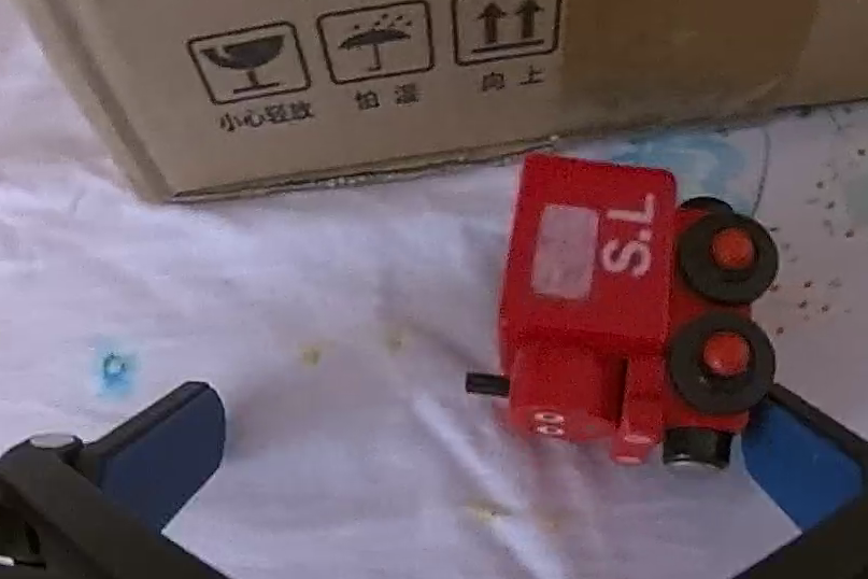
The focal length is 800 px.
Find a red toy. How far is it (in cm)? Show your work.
Pixel: (631, 340)
Edge pixels: (504, 280), (772, 350)
Span in the image = sqrt((772 - 504)^2 + (350 - 280)^2) = 277 px
Real span ≈ 4.7 cm
Distance from the camera = focal length * real span / span in the image = 800 * 4.7 / 277 = 13.6 cm
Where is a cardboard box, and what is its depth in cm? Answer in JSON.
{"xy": [250, 33], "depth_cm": 13.6}
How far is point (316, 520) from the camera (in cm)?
14.0
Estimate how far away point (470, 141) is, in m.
0.174
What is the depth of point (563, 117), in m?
0.172
